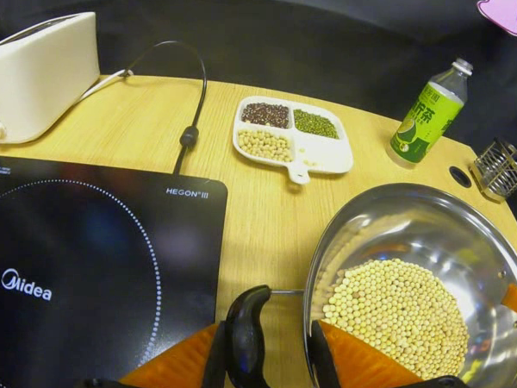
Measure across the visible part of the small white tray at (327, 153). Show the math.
Physical span ≈ 15.2 cm
Edge pixels: (232, 129), (352, 153)
Apparent span = √((352 - 232)² + (153 - 129)²) = 122 px
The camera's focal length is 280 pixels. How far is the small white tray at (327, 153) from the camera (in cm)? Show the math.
Distance = focal length × physical span / apparent span = 280 × 15.2 / 122 = 34.9 cm
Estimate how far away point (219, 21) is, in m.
0.393
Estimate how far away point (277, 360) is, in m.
0.167
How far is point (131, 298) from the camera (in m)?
0.140
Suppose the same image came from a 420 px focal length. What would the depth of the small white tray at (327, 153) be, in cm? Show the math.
Distance = focal length × physical span / apparent span = 420 × 15.2 / 122 = 52.3 cm
